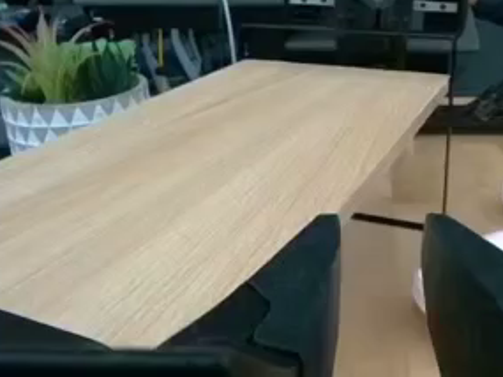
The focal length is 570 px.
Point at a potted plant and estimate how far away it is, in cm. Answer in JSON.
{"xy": [76, 81], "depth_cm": 51.6}
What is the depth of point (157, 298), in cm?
20.1
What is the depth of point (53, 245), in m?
0.233
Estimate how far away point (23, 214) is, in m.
0.258
